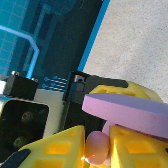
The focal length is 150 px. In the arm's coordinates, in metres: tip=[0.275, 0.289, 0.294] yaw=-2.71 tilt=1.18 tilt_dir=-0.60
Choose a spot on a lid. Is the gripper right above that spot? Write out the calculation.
Lid: at (144, 112)
Going straight down, the gripper lands at: (96, 133)
Gap right in the image ≈ 0.042 m
Gap up in the image ≈ 0.004 m
Image right, in the arm's axes = (cos(yaw), sin(yaw)) = (cos(-2.71), sin(-2.71)) = (-0.908, -0.418)
Image up, in the arm's axes = (-sin(yaw), cos(yaw)) = (0.418, -0.908)
Move = gap right · image right + gap up · image up = 0.042 · (-0.908, -0.418) + 0.004 · (0.418, -0.908) = (-0.036, -0.021) m
Goal = tip + move = (0.275, 0.289) + (-0.036, -0.021) = (0.239, 0.268) m
Distance to move = √((-0.036)² + (-0.021)²) = 0.042 m
Lined up (within 0.02 m)? 0.042 ≥ 0.02, so no
